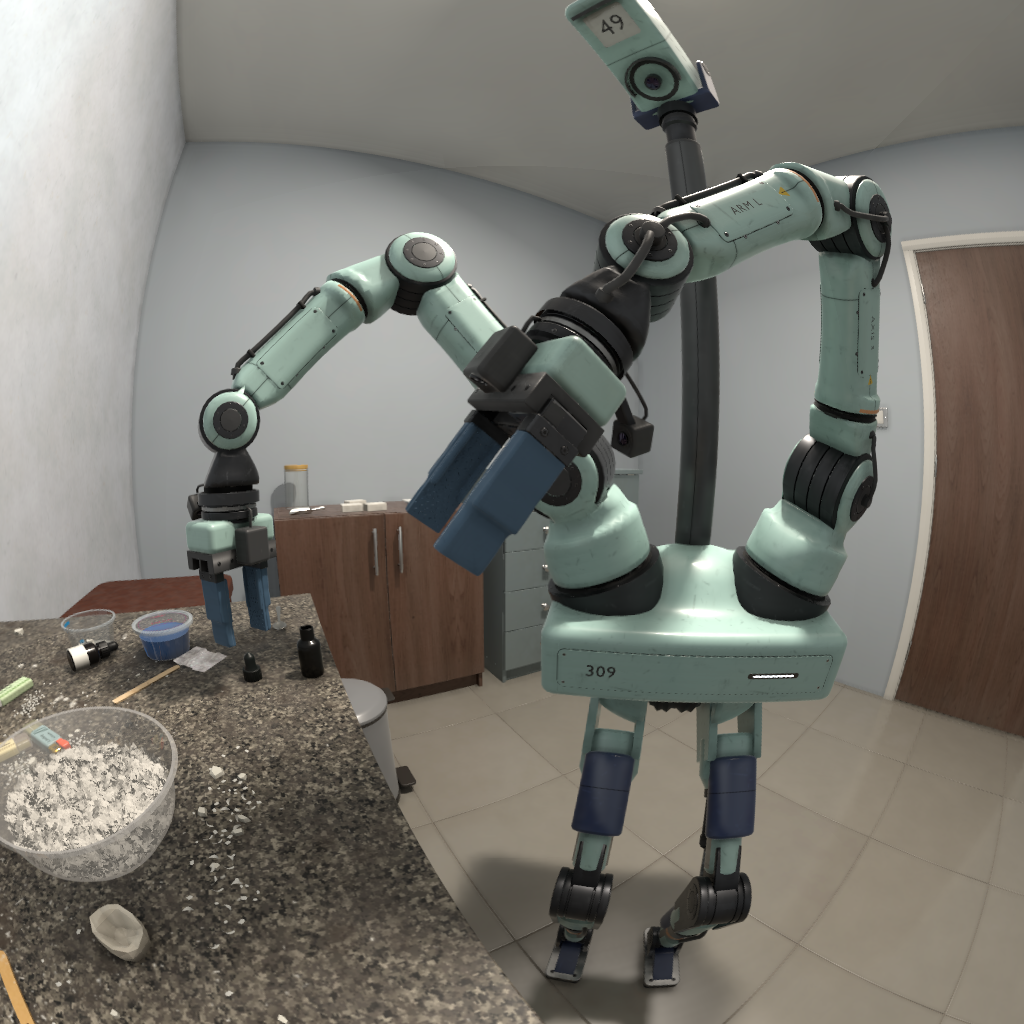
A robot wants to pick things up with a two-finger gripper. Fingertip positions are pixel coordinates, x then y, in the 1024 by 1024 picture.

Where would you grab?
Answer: [[97, 959], [153, 914]]

